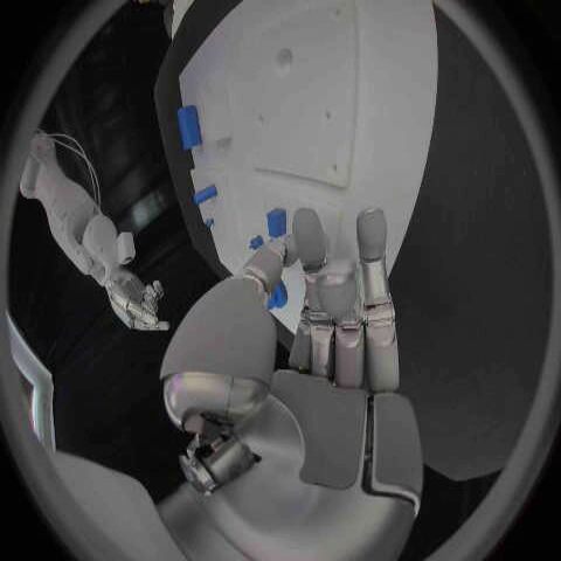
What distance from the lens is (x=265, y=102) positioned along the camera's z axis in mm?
107

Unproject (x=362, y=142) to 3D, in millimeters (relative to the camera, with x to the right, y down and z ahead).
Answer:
(54, -75, 84)

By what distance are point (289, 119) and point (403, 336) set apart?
0.20 meters

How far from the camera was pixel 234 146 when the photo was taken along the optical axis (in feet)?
0.57

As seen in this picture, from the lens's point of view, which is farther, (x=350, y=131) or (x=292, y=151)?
(x=292, y=151)

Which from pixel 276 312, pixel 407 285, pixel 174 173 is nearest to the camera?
pixel 407 285

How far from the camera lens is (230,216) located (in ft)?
0.86

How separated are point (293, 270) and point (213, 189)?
16.7cm

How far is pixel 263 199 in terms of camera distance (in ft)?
0.59

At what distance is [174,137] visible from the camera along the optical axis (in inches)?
12.68

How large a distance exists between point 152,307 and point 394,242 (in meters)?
0.40

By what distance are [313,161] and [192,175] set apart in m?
0.31

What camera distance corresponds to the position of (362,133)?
81 millimetres

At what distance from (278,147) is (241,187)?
9.8 cm

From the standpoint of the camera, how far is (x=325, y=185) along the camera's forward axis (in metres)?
0.12

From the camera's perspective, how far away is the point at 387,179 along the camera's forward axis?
8.5 centimetres

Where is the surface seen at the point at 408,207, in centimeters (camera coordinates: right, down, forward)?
(8.4, -3.9, 8.3)

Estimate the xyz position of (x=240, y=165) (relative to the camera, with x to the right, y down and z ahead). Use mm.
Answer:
(-56, -120, 183)

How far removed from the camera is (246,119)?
0.13 meters

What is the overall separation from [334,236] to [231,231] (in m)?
0.22

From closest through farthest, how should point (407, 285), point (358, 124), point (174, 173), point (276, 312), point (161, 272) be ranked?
point (358, 124) < point (407, 285) < point (276, 312) < point (174, 173) < point (161, 272)

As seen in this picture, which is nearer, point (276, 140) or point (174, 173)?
point (276, 140)
